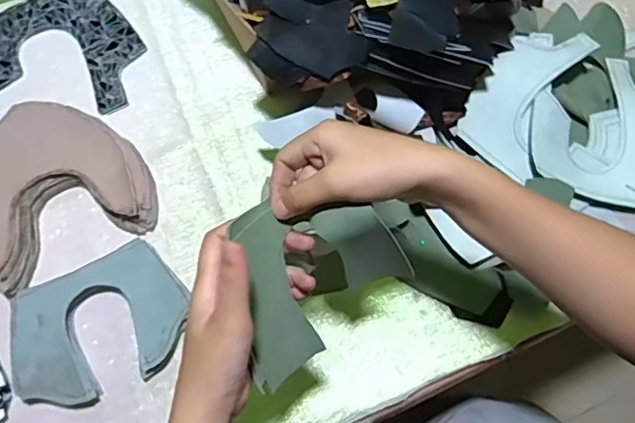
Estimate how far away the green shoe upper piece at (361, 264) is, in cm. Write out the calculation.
Edge pixels: (252, 375), (402, 250)
True size ≈ 13.3 cm
Size in pixels = sqrt((402 - 252)^2 + (375 - 250)^2) = 195 px
Focal length ≈ 560 px
Depth = focal length * true size / size in pixels = 560 * 13.3 / 195 = 38.2 cm
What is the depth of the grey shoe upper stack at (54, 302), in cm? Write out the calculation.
Edge pixels: (11, 374), (188, 292)
True size ≈ 18.2 cm
Size in pixels = sqrt((188 - 11)^2 + (374 - 292)^2) = 195 px
Depth = focal length * true size / size in pixels = 560 * 18.2 / 195 = 52.3 cm
